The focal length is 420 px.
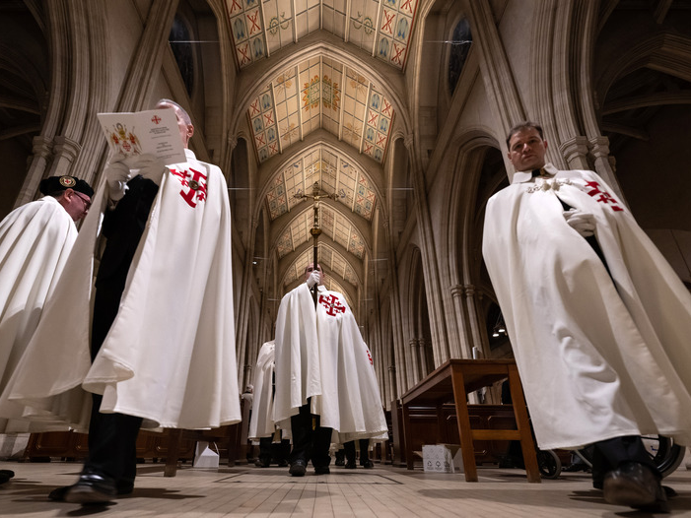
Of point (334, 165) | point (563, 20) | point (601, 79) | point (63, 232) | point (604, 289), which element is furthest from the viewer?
point (334, 165)

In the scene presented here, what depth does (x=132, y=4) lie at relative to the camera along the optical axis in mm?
6513

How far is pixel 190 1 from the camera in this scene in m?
10.0

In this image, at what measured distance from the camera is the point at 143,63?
21.1 ft

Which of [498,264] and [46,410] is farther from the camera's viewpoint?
[498,264]

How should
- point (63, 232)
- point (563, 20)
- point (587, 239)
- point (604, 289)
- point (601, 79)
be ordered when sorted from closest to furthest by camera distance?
point (604, 289) → point (587, 239) → point (63, 232) → point (563, 20) → point (601, 79)

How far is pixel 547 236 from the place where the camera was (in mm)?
1752

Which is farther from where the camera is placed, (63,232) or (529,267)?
(63,232)

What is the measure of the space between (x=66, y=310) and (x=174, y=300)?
36 centimetres

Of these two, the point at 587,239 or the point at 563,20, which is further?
the point at 563,20

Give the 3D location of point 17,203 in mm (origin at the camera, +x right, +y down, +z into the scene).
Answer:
(-3618, -614, 4468)

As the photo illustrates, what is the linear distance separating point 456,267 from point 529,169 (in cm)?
813

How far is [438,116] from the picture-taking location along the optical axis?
38.5 feet

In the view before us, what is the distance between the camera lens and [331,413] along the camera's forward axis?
3304mm

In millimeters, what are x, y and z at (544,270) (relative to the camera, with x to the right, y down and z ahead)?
(781, 45, 1721)

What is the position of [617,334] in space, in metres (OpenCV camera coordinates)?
(0.95, 0.27, 1.55)

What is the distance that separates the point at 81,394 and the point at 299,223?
19.1m

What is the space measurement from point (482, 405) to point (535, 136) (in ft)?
13.6

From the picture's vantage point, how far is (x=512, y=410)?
5.46m

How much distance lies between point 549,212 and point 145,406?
5.63 feet

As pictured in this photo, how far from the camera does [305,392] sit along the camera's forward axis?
3.35 m

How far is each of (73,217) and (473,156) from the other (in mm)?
9112

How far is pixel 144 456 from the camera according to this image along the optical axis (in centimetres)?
501
